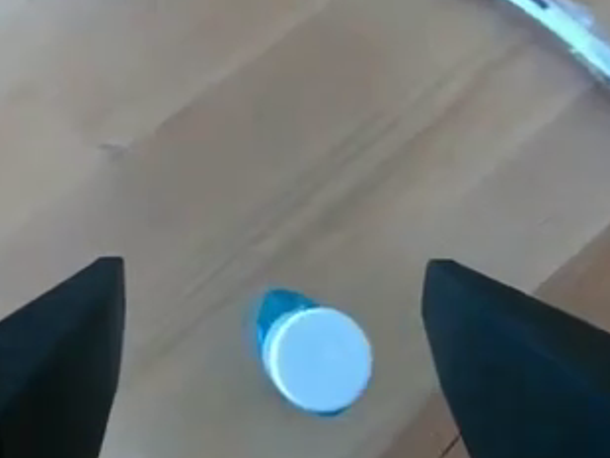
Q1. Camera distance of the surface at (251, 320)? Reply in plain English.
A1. 23.5cm, roughly.

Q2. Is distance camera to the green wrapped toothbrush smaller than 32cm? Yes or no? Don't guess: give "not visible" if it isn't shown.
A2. not visible

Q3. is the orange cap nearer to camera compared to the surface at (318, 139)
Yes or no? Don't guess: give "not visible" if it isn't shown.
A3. not visible

